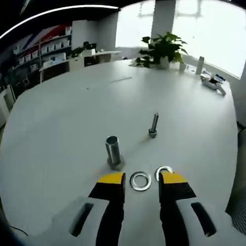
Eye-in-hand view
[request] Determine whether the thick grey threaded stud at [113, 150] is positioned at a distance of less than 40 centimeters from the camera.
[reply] yep
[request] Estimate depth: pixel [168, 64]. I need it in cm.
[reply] About 77.0 centimeters from the camera.
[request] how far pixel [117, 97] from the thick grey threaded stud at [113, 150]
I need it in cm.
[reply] I'd say 26.5 centimeters.
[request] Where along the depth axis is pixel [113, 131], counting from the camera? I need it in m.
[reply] About 0.252 meters.
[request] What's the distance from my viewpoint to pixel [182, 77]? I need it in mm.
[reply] Roughly 651 millimeters.
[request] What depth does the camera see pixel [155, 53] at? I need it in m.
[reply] Roughly 0.704 meters.
